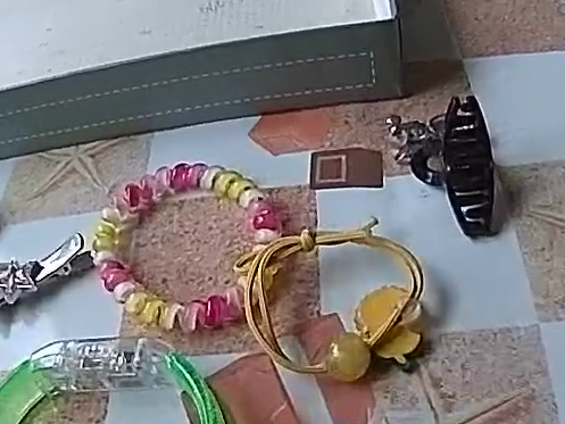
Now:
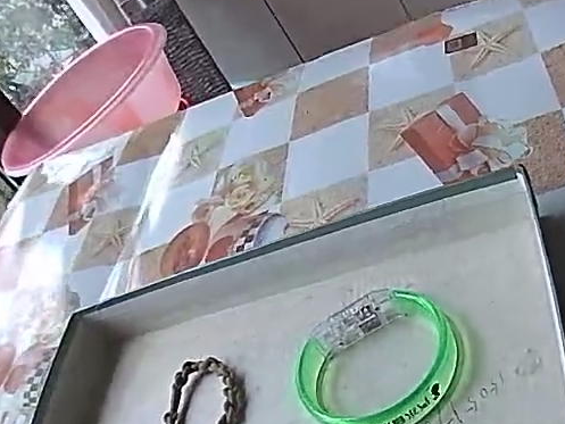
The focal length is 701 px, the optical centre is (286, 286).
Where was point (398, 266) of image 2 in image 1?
out of view
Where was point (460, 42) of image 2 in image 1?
out of view
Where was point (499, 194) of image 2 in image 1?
out of view
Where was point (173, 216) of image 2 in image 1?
out of view
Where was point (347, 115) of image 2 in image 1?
out of view
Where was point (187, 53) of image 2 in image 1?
out of view
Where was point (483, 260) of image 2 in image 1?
out of view
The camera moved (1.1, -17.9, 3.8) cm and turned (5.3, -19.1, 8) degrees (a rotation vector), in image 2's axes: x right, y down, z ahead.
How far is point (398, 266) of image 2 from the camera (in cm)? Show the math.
Same point in image 1: out of view, so can't triangulate
Depth ≈ 36.3 cm
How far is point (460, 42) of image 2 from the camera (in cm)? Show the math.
Same point in image 1: out of view, so can't triangulate
Depth ≈ 48.0 cm
